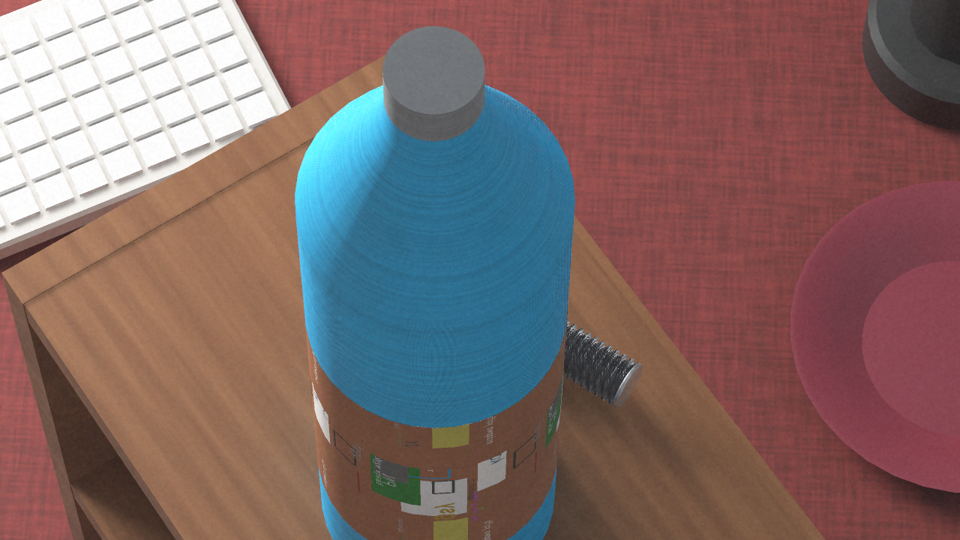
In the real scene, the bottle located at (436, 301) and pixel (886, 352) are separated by 2 feet, point to point.
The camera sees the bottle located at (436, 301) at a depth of 3 feet.
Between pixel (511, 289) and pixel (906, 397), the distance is 2 feet.
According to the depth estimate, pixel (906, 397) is 5 feet from the camera.
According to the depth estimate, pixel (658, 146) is 6 feet from the camera.
